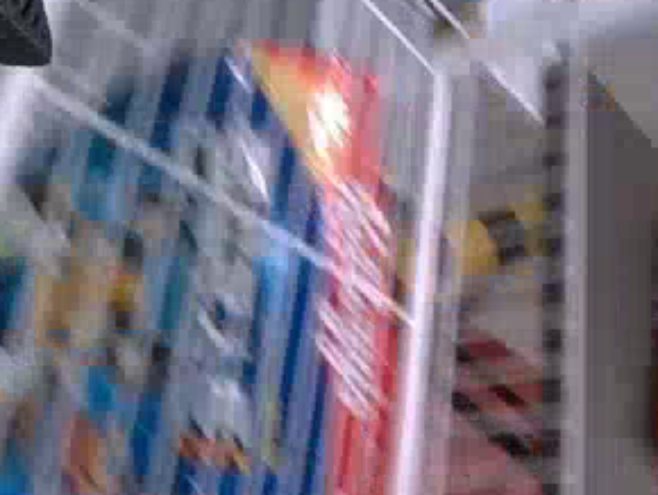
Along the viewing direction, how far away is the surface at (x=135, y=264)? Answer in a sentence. The surface at (x=135, y=264) sits about 47.3 centimetres away.
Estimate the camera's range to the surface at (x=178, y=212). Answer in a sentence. The camera is 47.8 centimetres from the surface at (x=178, y=212).
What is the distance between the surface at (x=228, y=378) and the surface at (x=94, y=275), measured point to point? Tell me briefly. Best guess: 9.2 centimetres.
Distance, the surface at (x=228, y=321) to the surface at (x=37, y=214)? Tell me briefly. Approximately 13.3 centimetres.
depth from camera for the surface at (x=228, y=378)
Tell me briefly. 44.8 centimetres, roughly.
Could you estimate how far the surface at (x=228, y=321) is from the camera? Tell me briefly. 45.5 centimetres, roughly.
